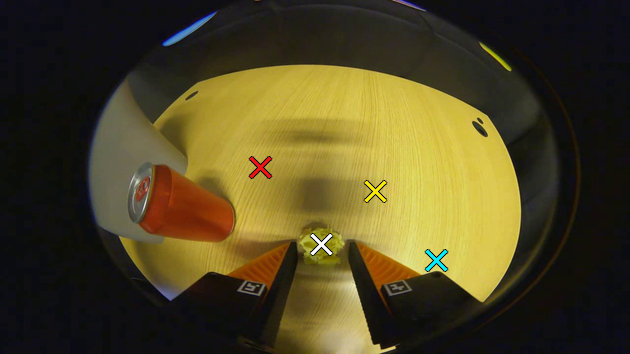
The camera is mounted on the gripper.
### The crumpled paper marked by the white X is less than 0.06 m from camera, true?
No.

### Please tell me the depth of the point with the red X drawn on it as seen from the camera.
About 0.18 m.

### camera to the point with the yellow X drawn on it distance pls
About 0.17 m.

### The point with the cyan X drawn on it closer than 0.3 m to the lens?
Yes.

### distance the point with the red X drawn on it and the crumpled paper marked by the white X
About 0.12 m.

